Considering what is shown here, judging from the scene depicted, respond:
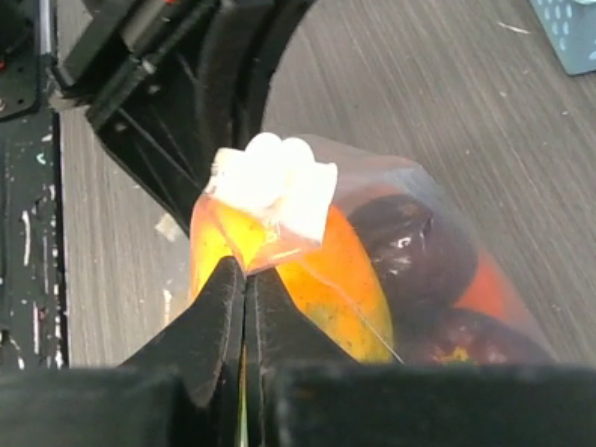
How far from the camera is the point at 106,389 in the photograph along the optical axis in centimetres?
3.4

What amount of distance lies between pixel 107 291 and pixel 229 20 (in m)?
0.28

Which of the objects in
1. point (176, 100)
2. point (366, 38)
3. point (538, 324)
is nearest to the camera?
point (176, 100)

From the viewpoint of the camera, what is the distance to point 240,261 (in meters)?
0.13

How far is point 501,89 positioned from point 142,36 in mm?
301

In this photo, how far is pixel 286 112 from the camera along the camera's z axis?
1.498ft

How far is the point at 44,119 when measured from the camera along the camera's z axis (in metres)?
0.50

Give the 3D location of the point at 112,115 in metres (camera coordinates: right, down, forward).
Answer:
(-0.076, -0.045, 0.236)

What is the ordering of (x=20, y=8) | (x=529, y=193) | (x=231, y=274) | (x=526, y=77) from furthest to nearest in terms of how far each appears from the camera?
(x=20, y=8) > (x=526, y=77) > (x=529, y=193) > (x=231, y=274)

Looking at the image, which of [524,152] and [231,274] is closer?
[231,274]

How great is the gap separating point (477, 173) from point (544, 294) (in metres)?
0.09

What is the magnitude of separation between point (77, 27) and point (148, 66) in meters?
0.40

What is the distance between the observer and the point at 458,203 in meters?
0.40

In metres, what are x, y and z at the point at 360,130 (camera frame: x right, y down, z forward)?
(0.045, -0.069, 0.436)

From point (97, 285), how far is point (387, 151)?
0.757ft

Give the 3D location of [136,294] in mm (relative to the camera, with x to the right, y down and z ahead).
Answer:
(-115, 50, 414)

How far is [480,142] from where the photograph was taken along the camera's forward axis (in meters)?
0.41

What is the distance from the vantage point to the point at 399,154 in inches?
16.60

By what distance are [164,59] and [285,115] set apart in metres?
0.25

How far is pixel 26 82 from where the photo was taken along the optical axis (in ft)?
1.70

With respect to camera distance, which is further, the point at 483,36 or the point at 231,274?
the point at 483,36

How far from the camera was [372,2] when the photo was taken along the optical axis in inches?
19.18

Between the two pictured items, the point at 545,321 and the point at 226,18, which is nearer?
the point at 226,18
